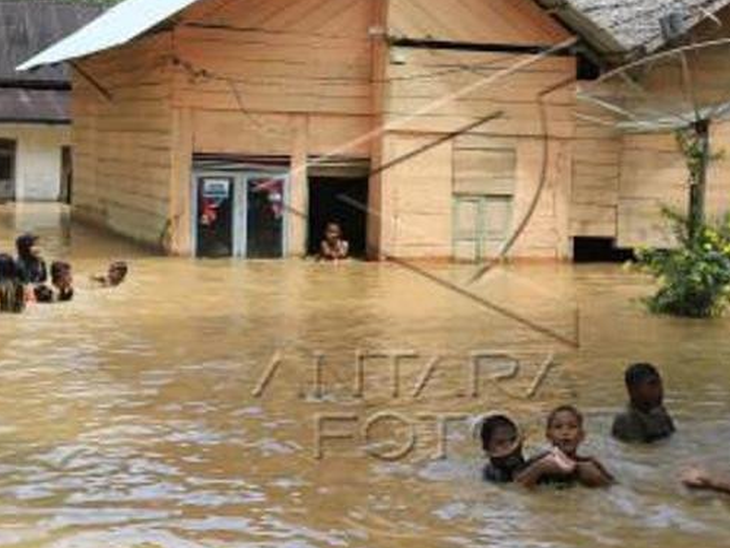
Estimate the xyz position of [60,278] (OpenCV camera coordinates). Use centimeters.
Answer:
(-343, 5, 1545)

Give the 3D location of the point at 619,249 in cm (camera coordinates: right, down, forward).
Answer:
(444, -43, 2354)

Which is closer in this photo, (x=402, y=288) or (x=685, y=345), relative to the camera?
(x=685, y=345)

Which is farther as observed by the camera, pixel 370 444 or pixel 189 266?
pixel 189 266

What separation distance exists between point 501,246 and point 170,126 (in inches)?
227

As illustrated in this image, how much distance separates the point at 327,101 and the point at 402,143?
136 cm

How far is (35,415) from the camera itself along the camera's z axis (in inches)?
368

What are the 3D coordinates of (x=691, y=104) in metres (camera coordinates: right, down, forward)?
(4.66, -2.42, 19.20)

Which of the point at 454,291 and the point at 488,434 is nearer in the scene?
the point at 488,434

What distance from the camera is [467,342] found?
1327 centimetres

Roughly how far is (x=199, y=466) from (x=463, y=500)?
163 centimetres

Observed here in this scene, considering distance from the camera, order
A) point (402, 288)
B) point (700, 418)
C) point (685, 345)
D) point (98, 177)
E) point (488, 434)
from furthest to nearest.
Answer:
point (98, 177) > point (402, 288) > point (685, 345) > point (700, 418) > point (488, 434)

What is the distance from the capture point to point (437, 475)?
311 inches

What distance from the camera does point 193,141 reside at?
68.6 feet

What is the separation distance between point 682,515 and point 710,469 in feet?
3.91

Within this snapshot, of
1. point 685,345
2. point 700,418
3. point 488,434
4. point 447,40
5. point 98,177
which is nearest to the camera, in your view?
point 488,434

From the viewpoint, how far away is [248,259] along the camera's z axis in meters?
21.4

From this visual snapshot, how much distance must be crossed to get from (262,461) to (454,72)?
47.1 ft

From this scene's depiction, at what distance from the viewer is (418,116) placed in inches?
854

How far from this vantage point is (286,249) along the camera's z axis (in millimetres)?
21930

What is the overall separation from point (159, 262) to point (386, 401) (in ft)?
34.9

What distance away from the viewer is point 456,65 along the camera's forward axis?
2174 cm

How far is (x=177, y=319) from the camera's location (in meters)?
14.4
